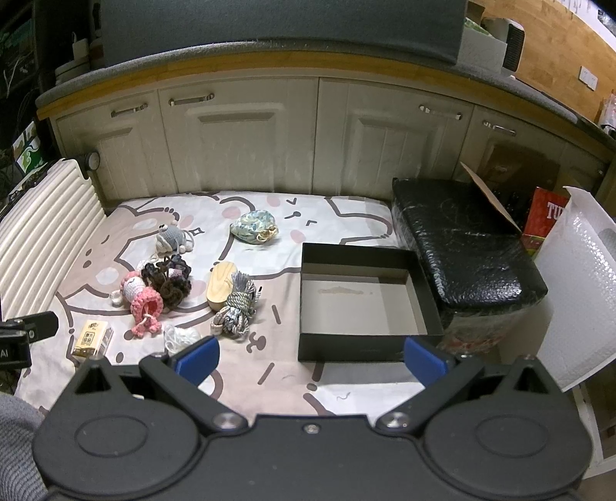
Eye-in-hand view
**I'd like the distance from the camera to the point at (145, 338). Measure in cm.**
39.1 centimetres.

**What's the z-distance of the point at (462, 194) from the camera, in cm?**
58.7 centimetres.

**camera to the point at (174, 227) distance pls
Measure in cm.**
52.0 centimetres.

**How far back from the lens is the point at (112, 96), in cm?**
44.2 centimetres.

